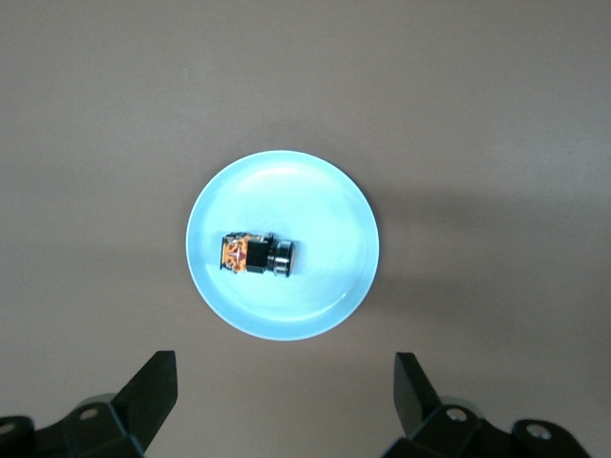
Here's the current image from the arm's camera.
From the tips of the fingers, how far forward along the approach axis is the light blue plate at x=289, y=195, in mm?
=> 202 mm.
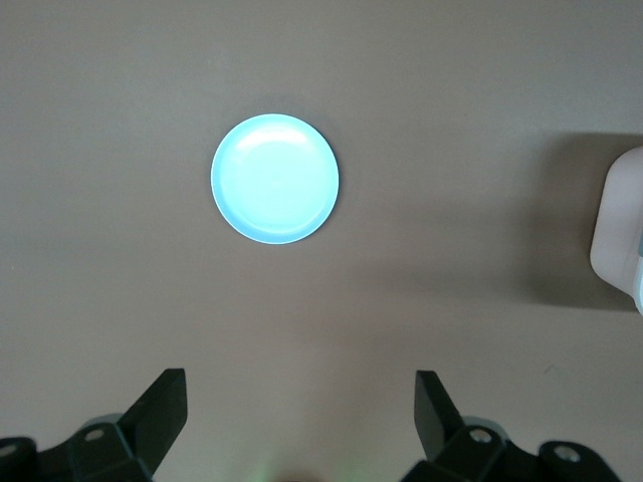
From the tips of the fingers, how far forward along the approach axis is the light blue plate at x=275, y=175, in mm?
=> 421 mm.
